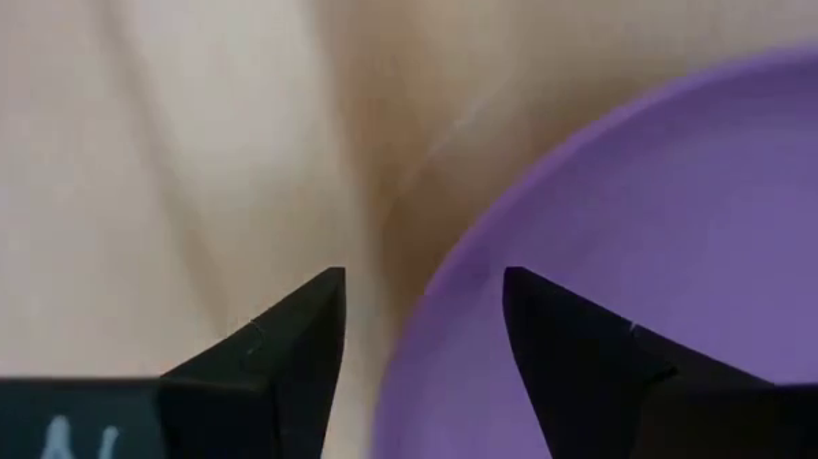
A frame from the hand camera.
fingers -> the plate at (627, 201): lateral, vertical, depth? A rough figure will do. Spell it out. right five centimetres; up two centimetres; forward one centimetre
